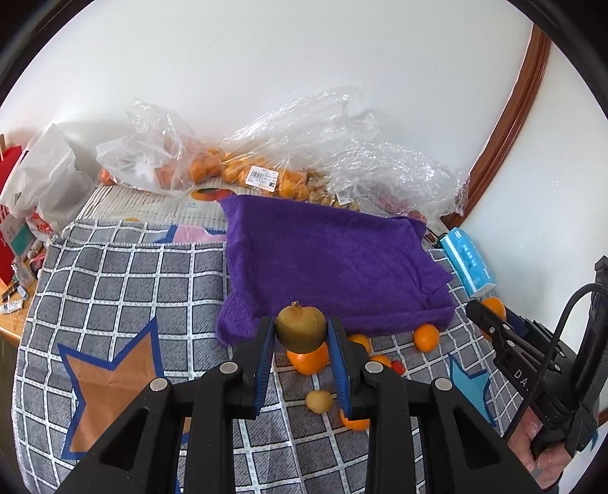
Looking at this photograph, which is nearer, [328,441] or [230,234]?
[328,441]

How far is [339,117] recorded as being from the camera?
35.5 centimetres

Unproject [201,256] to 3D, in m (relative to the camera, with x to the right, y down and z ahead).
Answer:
(-0.123, -0.009, 0.274)

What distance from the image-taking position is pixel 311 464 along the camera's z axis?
155 mm

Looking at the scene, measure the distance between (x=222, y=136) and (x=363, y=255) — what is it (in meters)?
0.36

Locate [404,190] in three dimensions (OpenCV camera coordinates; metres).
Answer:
(0.206, -0.146, 0.415)

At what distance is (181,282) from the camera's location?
24.3 centimetres

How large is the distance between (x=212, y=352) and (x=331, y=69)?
0.51 metres

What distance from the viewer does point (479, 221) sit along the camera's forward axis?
0.59 meters

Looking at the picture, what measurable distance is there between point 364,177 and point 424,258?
7.37 inches

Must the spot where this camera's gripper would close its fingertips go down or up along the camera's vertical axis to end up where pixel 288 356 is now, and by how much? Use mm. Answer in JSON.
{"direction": "down", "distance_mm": 53}

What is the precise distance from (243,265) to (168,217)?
16.3 cm

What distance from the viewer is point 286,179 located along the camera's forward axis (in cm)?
40.2

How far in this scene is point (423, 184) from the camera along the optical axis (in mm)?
335

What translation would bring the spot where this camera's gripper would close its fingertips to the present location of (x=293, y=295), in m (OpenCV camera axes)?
(-0.007, 0.002, 0.149)

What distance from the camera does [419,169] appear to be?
328 millimetres

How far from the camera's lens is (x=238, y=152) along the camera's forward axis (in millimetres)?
377

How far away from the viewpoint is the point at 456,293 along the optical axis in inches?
15.31

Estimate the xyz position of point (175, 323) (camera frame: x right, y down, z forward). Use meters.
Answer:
(-0.128, 0.061, 0.211)

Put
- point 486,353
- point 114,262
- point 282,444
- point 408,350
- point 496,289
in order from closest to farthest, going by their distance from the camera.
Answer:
1. point 282,444
2. point 114,262
3. point 408,350
4. point 486,353
5. point 496,289

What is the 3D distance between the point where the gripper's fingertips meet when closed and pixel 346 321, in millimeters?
123

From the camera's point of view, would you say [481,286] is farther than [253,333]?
Yes

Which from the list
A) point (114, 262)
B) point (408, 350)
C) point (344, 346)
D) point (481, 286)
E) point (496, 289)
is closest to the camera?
point (344, 346)

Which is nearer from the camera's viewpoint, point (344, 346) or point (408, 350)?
point (344, 346)

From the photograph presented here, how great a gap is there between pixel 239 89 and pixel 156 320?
0.42 m

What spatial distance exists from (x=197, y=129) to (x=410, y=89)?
0.47m

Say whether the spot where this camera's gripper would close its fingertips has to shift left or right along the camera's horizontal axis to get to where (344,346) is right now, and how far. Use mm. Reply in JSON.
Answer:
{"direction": "right", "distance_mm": 18}
